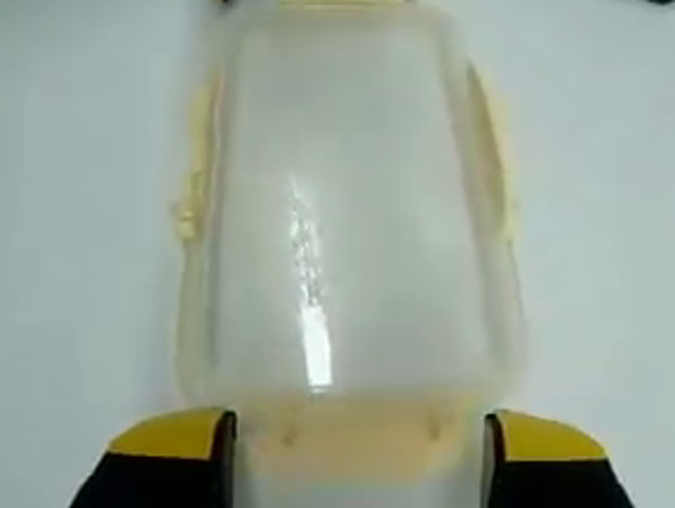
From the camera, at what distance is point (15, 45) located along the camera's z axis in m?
0.20

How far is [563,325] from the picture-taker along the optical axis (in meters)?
0.17

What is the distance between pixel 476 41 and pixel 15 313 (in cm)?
23.3

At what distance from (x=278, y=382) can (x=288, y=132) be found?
0.10 m

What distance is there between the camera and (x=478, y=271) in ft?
0.56

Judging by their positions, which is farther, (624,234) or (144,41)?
(144,41)

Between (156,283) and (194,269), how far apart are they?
0.047ft

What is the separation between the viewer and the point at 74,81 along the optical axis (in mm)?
197

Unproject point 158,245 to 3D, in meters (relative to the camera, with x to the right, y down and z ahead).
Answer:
(-0.064, -0.002, 0.170)

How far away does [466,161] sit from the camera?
18.8cm

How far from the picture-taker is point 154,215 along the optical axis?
0.17 metres

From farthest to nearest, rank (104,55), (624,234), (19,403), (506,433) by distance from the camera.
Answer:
(104,55) → (624,234) → (19,403) → (506,433)

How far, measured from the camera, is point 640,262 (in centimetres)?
17.5

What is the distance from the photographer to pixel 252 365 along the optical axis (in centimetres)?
15.6

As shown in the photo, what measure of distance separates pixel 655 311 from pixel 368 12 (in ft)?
0.61

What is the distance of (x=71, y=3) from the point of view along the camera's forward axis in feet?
0.71

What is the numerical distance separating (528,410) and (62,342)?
161 mm

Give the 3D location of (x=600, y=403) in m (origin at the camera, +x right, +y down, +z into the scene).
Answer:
(0.092, 0.057, 0.155)

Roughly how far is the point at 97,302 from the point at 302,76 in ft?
0.41

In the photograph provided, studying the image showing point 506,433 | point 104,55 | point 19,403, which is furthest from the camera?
point 104,55

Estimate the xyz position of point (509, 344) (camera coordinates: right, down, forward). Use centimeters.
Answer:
(5.8, 3.3, 16.2)

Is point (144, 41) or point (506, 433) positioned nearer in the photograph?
point (506, 433)
